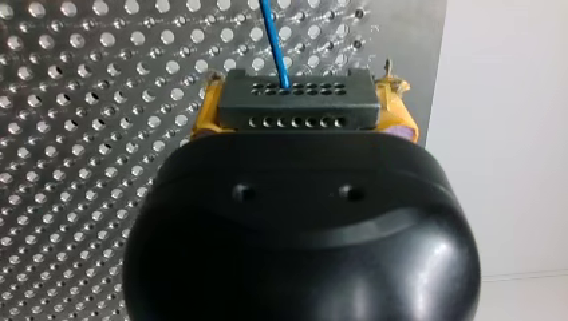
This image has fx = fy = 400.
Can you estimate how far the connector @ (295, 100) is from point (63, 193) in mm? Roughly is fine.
279 mm.
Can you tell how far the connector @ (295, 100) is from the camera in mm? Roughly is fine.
116 mm.
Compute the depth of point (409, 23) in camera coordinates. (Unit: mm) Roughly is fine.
284 mm.
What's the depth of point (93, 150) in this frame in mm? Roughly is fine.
310 mm.
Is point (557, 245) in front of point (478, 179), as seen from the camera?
No.
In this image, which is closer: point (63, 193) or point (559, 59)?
Point (63, 193).
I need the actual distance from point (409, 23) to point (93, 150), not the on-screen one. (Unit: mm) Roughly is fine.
252 mm.
